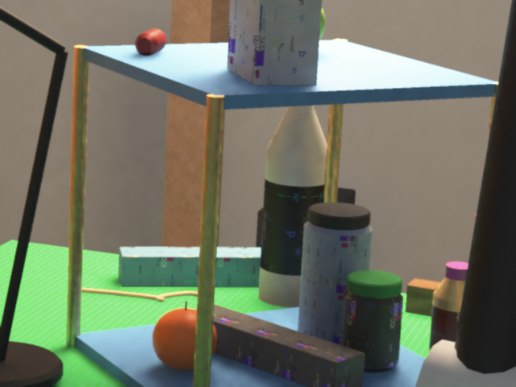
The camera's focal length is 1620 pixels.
the plug at (150,42) z-depth ... 1.65 meters
Euclidean distance the box at (286,351) to the surface at (12,271) ... 0.29 meters
the box at (286,351) depth estimate ... 1.66 meters
depth at the bottle at (289,202) ... 1.92 meters
the surface at (285,139) camera depth ... 1.92 meters
the surface at (177,159) depth ... 3.82 meters
greater camera distance (the surface at (87,344), the surface at (238,272)) ... the surface at (238,272)
the surface at (360,246) range from camera ... 1.74 meters
